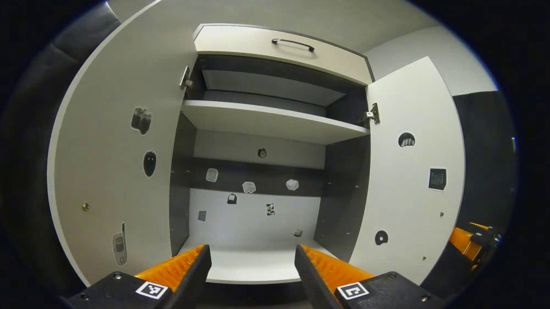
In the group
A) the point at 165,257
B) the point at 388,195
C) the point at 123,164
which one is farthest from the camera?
the point at 388,195

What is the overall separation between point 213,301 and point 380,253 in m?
0.49

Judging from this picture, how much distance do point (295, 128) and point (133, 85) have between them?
16.12 inches

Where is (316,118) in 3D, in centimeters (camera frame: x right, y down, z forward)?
(10.1, -9.8, 40.8)

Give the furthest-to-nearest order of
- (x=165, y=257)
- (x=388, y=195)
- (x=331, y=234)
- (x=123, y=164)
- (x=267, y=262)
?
(x=331, y=234), (x=267, y=262), (x=388, y=195), (x=165, y=257), (x=123, y=164)

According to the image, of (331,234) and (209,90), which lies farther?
(209,90)

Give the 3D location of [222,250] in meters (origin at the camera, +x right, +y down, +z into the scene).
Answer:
(-0.159, 0.338, 0.450)

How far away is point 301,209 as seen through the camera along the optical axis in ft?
2.06

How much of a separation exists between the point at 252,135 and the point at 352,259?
0.55 metres

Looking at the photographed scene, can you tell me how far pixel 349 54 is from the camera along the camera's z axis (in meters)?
0.44

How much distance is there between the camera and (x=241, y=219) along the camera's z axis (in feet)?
1.86

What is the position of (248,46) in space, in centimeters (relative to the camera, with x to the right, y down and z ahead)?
(-5.2, -29.6, 34.5)

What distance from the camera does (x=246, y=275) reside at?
322 millimetres

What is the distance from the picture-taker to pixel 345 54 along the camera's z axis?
0.43 meters

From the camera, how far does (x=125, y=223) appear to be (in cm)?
12.6

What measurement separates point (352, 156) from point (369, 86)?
0.806 feet

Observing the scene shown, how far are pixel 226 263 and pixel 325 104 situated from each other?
0.70 m

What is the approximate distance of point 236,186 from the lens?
579 mm

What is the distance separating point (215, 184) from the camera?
56.2 centimetres

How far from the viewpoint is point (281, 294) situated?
1.314ft

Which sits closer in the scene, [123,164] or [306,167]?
[123,164]

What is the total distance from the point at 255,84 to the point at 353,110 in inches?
12.63
